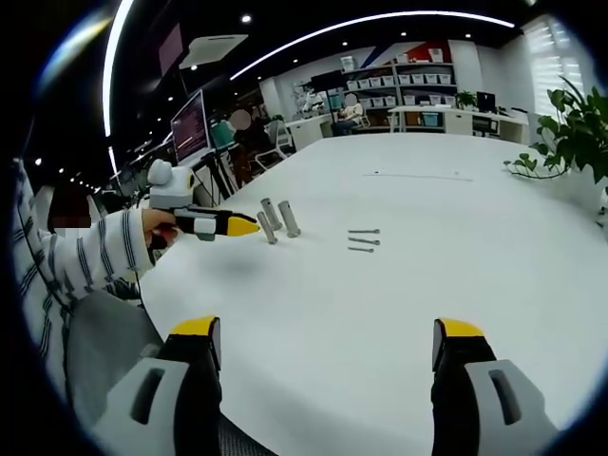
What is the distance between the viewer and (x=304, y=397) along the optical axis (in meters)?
0.144

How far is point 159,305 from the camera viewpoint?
29.2 centimetres

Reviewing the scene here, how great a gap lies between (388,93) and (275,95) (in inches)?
126.07

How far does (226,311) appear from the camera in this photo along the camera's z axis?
0.256 metres

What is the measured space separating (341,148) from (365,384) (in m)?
0.847

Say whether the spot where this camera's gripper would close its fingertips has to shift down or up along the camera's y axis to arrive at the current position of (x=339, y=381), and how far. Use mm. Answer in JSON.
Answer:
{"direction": "down", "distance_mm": 79}

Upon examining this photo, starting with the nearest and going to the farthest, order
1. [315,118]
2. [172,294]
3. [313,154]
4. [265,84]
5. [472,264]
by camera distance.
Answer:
1. [472,264]
2. [172,294]
3. [313,154]
4. [315,118]
5. [265,84]

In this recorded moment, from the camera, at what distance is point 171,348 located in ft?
0.199

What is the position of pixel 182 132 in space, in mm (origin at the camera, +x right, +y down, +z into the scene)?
(-565, -423, 636)

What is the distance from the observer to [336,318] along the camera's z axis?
0.212m

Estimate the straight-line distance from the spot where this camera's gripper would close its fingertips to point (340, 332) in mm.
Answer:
87

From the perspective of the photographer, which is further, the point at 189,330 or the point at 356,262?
the point at 356,262

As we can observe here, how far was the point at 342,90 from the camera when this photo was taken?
170.91 inches

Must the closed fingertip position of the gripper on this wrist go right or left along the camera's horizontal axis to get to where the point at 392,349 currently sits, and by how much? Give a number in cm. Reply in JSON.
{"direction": "right", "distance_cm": 7.1}

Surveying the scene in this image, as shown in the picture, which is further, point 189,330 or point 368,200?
point 368,200

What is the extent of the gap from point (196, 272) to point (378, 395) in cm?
37.9

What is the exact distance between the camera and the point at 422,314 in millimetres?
184

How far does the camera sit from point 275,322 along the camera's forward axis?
22.6 cm

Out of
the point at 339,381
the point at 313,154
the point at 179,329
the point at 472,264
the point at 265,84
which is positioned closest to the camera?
the point at 179,329

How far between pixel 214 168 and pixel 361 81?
500.4 centimetres

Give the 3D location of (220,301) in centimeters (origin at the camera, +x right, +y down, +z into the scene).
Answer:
(-14.7, 10.7, 27.3)

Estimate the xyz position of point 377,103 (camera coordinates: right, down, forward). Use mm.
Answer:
(1526, -3238, 4128)

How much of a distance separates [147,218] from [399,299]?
1.179ft

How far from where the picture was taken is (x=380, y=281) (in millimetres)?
238

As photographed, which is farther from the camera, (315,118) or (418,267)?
(315,118)

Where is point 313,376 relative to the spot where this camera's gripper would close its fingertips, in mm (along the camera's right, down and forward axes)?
(-7, 79, 36)

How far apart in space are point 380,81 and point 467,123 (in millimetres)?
3073
